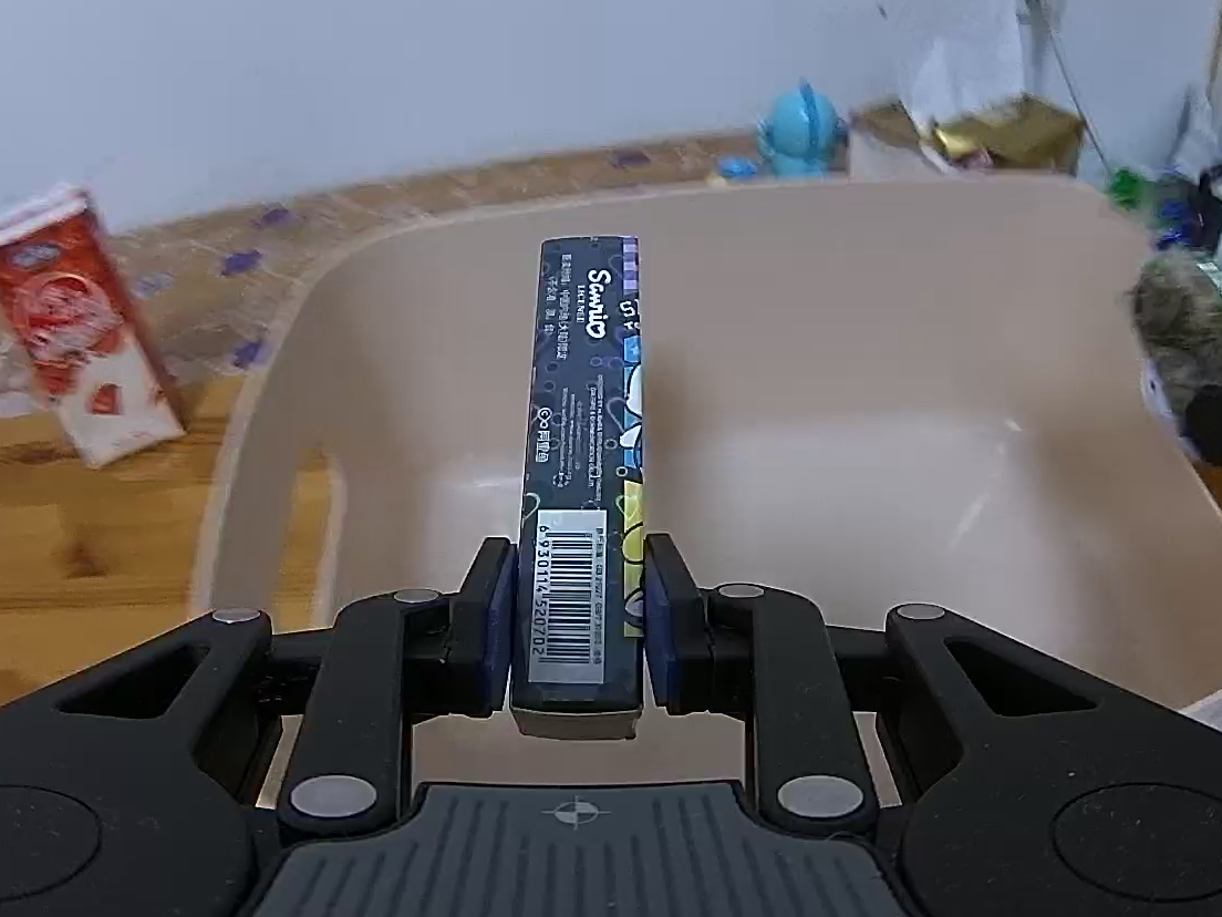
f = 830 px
Suppose the photo fades out column by column, beginning on the right. Is the beige bin at (890, 385) gone before the middle of the picture?
yes

Where should a highlight box go to cover the beige bin at (890, 385), right or left?
right

